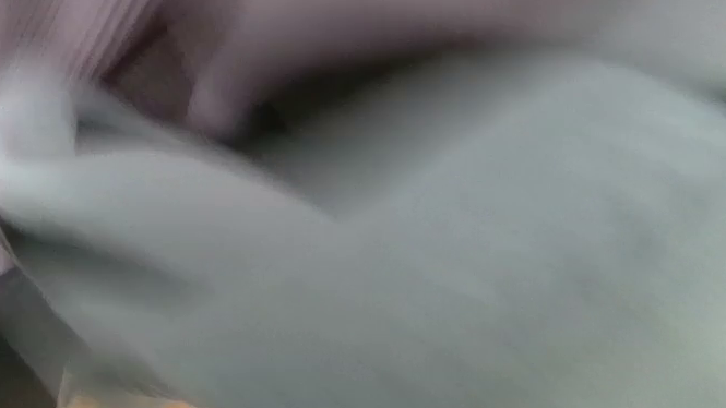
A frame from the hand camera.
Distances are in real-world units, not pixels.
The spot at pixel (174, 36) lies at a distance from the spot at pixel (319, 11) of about 2.0cm.
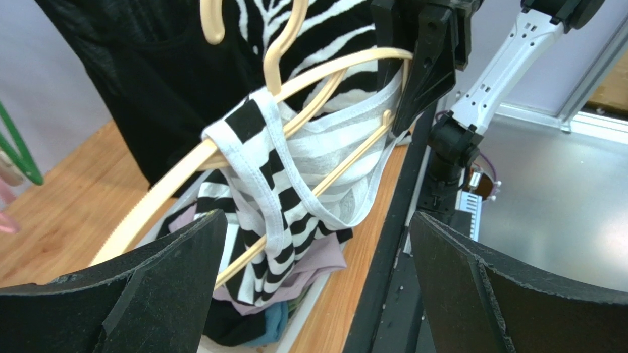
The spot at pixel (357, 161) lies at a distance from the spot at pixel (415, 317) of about 32.9cm.
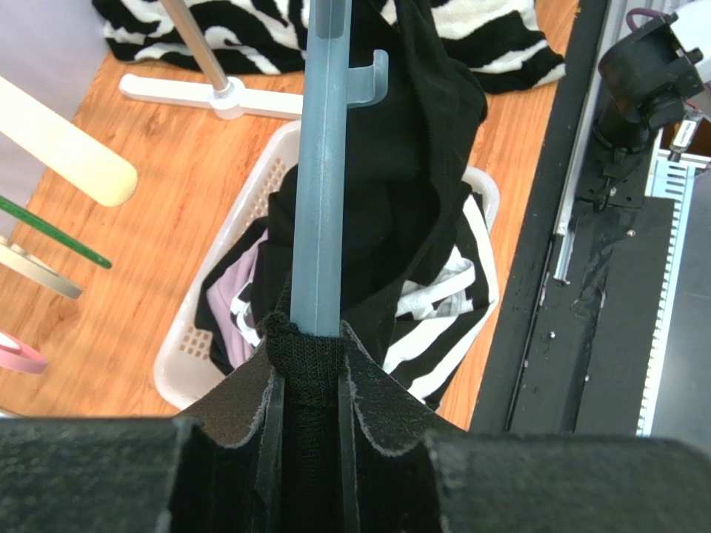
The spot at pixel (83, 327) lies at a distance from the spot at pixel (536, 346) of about 57.7cm.
